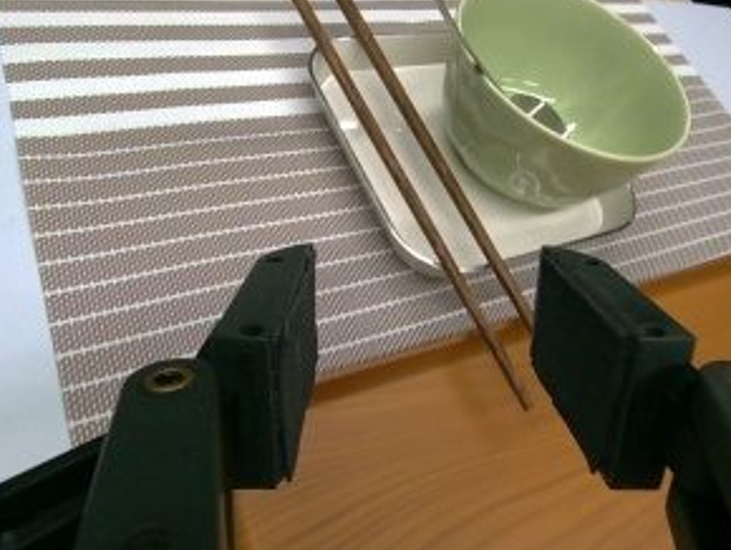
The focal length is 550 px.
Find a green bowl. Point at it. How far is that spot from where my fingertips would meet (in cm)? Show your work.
Where the fingertips would meet: pixel (439, 299), depth ≈ 11.2 cm
Green bowl: pixel (563, 54), depth ≈ 30.0 cm
Ahead = object depth - fingertip depth = 30.0 - 11.2 = 18.8 cm
Right of the fingertips ≈ 8.5 cm
Down from the fingertips ≈ -13.2 cm
Total distance = √(ahead² + right² + down²) = √(18.8² + 8.5² + (-13.2)²) = 24.5 cm
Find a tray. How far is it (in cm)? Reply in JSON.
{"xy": [525, 228], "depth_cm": 28.1}
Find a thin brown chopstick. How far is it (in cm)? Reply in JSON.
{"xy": [366, 119], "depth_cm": 25.9}
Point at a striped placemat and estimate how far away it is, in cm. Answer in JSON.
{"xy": [187, 172], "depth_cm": 23.8}
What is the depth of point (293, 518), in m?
0.179
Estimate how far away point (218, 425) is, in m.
0.066
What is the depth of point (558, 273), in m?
0.100
